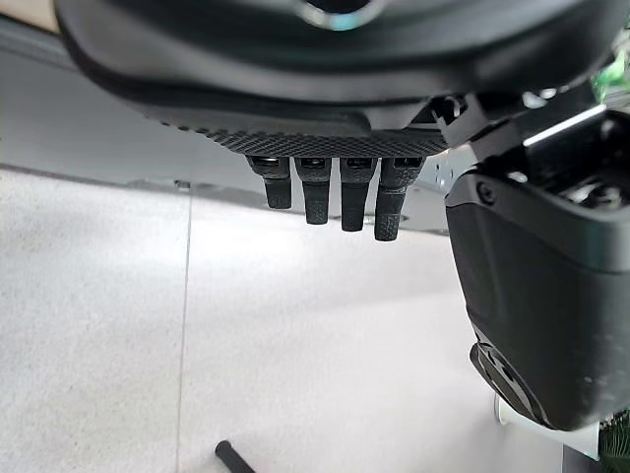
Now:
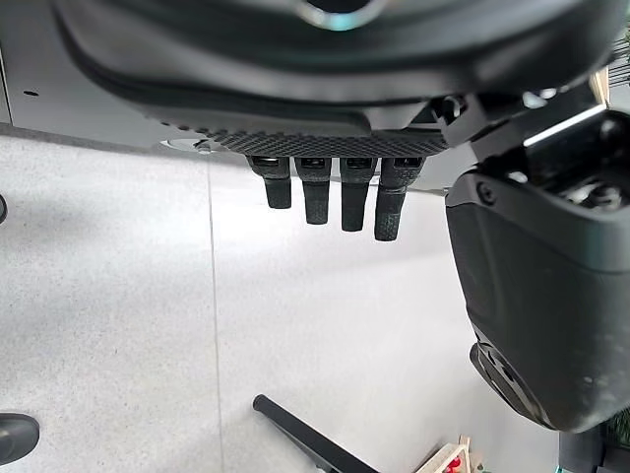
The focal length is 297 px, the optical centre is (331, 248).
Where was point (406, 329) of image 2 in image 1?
[393, 373]
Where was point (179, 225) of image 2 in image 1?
[153, 258]
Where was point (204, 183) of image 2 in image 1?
[184, 217]
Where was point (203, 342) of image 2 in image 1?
[166, 381]
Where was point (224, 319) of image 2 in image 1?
[192, 358]
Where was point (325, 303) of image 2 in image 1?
[305, 342]
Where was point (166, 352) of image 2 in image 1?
[125, 390]
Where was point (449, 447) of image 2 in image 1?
out of view
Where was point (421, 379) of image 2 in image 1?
[408, 428]
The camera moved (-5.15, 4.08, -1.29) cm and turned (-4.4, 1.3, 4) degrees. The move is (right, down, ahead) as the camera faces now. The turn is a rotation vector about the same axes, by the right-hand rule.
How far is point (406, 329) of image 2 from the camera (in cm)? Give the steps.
Match in image 1: (393, 373)
Lens distortion: small
Corrected for the turn = (393, 373) rotated by (4.4, -1.3, -4) degrees = (392, 342)
Parallax in x = 392 − 406 = -14 px
Pixels from centre = 392 − 331 = 61 px
Depth = (focal length × move right − pixels from centre × move ahead) / parallax = (297 × (-5.15) − 61 × (-1.29)) / (-14) = (-1529.55 − (-78.69)) / (-14) = -1450.86 / (-14) = 103.6 cm
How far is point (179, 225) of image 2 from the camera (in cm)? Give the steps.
Match in image 1: (153, 258)
Lens distortion: small
Corrected for the turn = (153, 258) rotated by (4.4, -1.3, -4) degrees = (144, 248)
Parallax in x = 144 − 179 = -35 px
Pixels from centre = 144 − 331 = -187 px
Depth = (focal length × move right − pixels from centre × move ahead) / parallax = (297 × (-5.15) − (-187) × (-1.29)) / (-35) = (-1529.55 − 241.23) / (-35) = -1770.78 / (-35) = 50.6 cm
